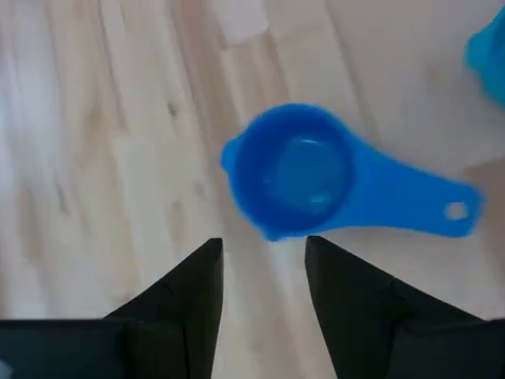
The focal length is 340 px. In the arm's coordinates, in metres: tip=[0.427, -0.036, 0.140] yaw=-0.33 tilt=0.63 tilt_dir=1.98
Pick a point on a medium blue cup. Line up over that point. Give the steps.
Medium blue cup: pixel (297, 188)
Spot straight below the gripper: (337, 238)
Offset right in the picture ≈ -0.025 m
Offset up in the picture ≈ 0.035 m
Picture right, in the arm's axes = (cos(yaw), sin(yaw)) = (cos(-0.33), sin(-0.33)) = (0.946, -0.324)
Picture up, in the arm's axes = (-sin(yaw), cos(yaw)) = (0.324, 0.946)
Move = offset right × picture right + offset up × picture up = -0.025 × (0.946, -0.324) + 0.035 × (0.324, 0.946) = (-0.012, 0.041) m
Target = tip + move = (0.427, -0.036) + (-0.012, 0.041) = (0.415, 0.005) m
Distance to move = √((-0.012)² + 0.041²) = 0.043 m
Lined up to begin with (within 0.02 m)? 0.043 ≥ 0.02, so no
